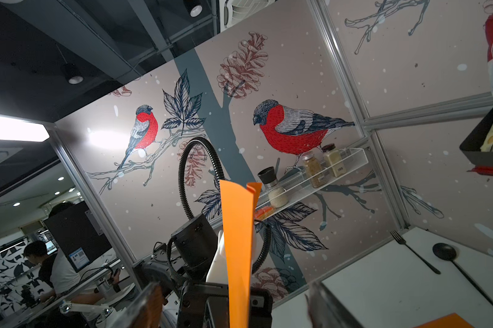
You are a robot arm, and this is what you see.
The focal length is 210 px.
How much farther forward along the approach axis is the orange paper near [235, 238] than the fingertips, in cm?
Looks like 5.0 cm.
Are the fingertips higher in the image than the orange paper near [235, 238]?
No.
